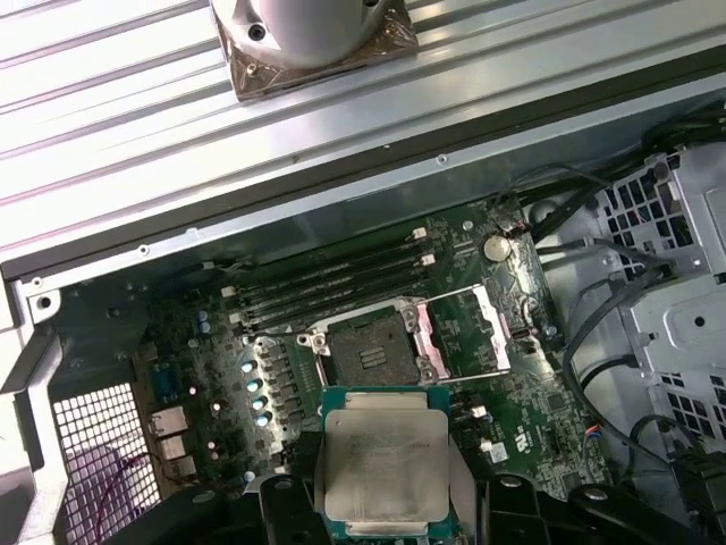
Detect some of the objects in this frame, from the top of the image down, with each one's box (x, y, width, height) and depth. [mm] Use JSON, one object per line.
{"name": "green computer motherboard", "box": [137, 200, 451, 300], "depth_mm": 342}
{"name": "black RAM slot", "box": [244, 238, 180, 66], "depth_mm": 344}
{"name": "black cable", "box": [537, 238, 129, 27], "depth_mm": 325}
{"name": "black RAM slot", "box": [244, 257, 176, 60], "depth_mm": 343}
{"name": "black RAM slot", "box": [247, 268, 177, 64], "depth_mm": 341}
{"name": "black cable", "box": [581, 354, 58, 37], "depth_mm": 339}
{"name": "black cable", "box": [618, 414, 84, 72], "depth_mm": 319}

